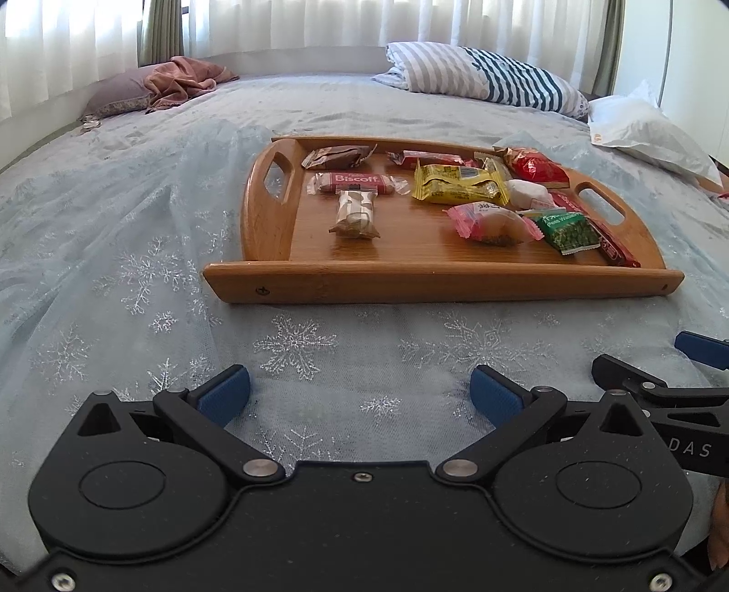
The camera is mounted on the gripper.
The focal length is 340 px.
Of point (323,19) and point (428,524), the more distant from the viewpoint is point (323,19).
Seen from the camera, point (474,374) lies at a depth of 13.4 centimeters.
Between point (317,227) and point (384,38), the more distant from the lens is point (384,38).
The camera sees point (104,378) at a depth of 13.0 centimeters.
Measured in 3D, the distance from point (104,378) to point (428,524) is 16.5 centimeters.
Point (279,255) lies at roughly 20.3 centimeters from the camera.
